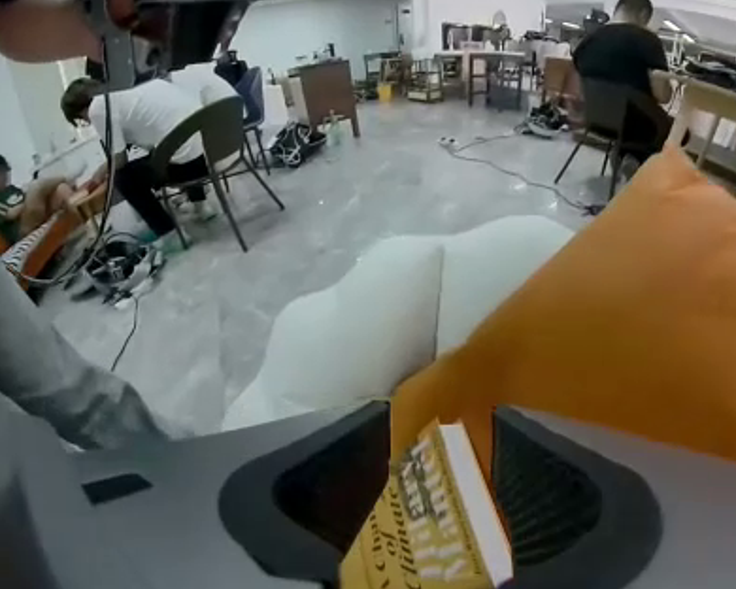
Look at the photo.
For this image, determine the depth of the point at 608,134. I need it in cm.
97.4 cm.

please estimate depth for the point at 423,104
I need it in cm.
360.2 cm.

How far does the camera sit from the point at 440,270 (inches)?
18.6 in.

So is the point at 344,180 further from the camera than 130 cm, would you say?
Yes.

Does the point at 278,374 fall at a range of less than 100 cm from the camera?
Yes.

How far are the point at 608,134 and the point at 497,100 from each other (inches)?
113.7 in.

